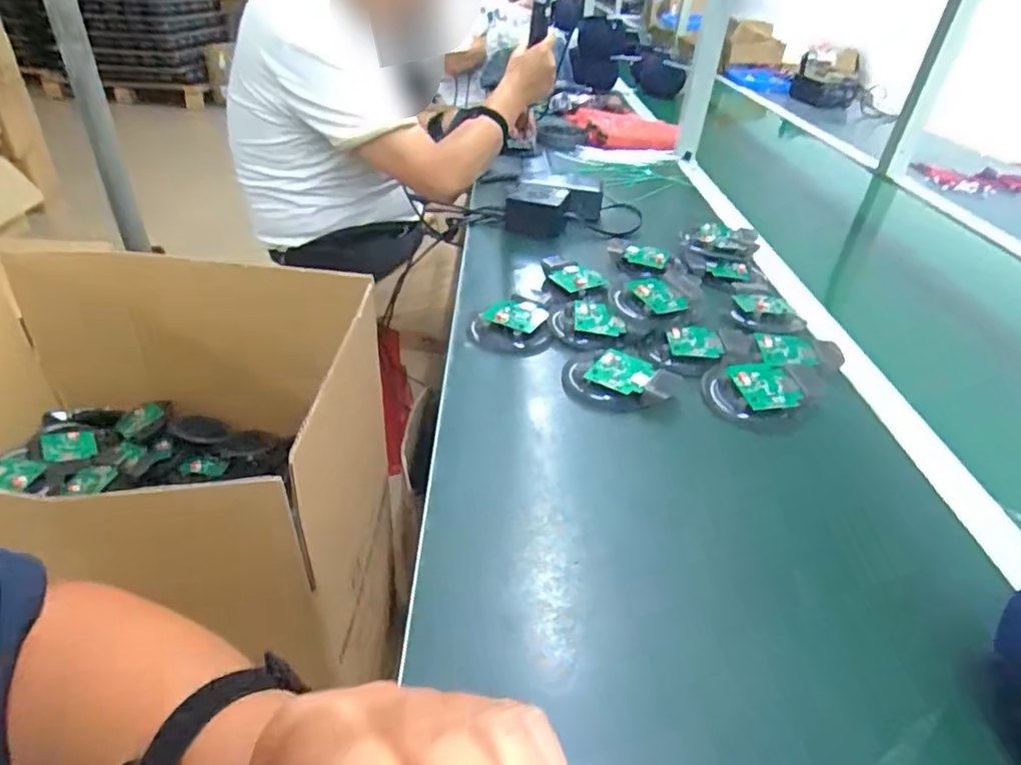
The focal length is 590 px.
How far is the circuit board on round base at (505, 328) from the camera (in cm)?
63.4
